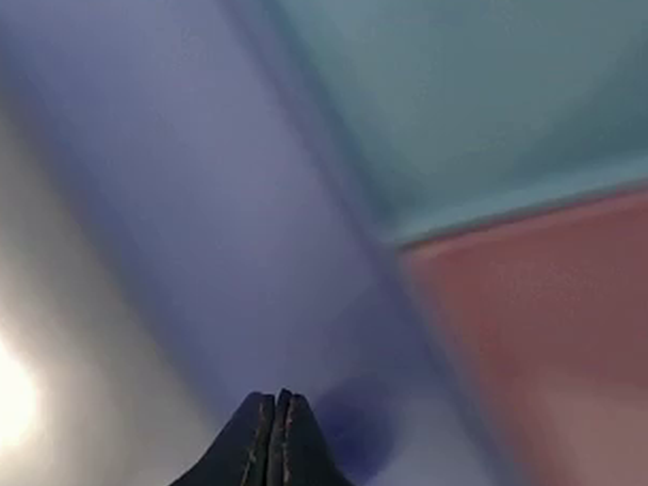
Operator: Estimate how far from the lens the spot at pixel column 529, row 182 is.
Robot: Approximately 90 millimeters.
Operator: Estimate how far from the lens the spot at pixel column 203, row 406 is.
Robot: Approximately 177 millimeters.
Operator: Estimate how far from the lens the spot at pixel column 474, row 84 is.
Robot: Approximately 88 millimeters.
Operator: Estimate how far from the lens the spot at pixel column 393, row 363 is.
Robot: Approximately 119 millimeters.
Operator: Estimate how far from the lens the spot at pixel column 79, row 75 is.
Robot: Approximately 137 millimeters.
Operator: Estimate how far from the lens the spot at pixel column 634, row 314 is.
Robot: Approximately 91 millimeters.
